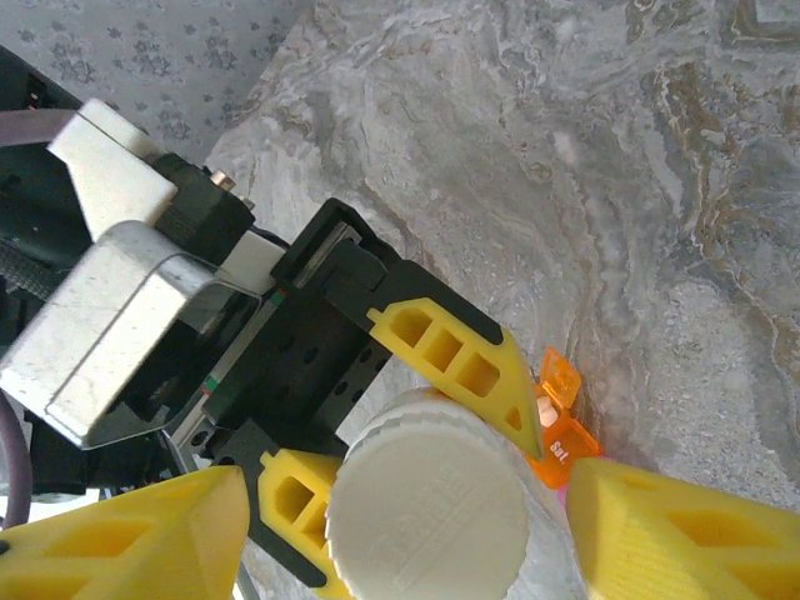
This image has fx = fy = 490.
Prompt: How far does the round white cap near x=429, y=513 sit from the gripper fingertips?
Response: About 0.8 cm from the round white cap near x=429, y=513.

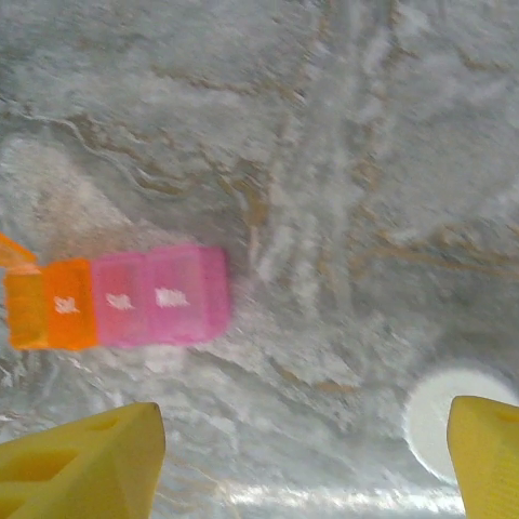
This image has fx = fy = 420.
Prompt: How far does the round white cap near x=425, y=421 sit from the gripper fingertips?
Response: About 7.1 cm from the round white cap near x=425, y=421.

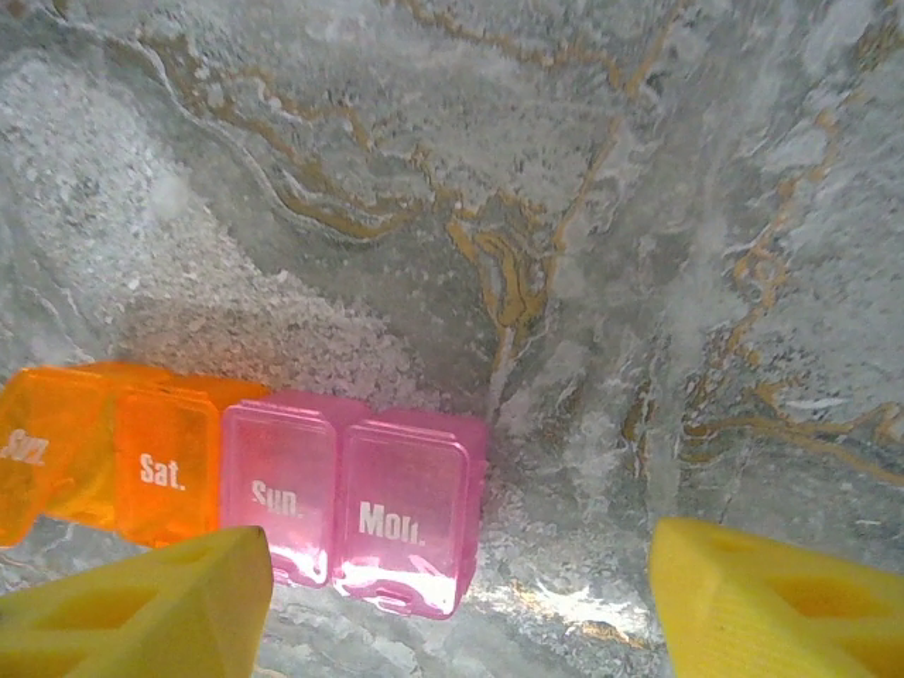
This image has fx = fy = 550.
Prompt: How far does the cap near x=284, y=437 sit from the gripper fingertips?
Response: About 4.7 cm from the cap near x=284, y=437.

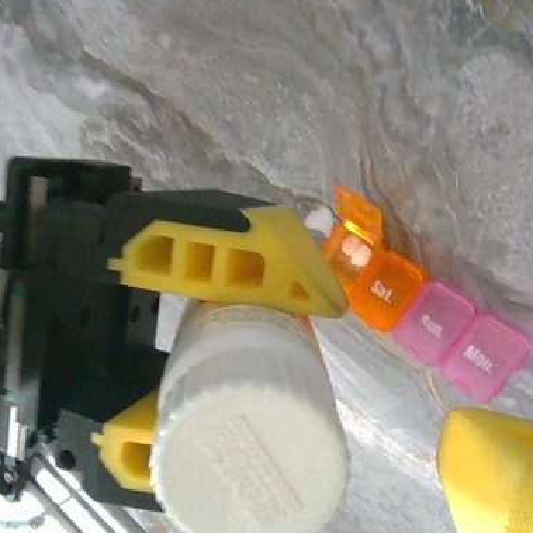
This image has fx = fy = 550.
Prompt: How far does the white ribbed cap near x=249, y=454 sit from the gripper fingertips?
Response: About 2.1 cm from the white ribbed cap near x=249, y=454.

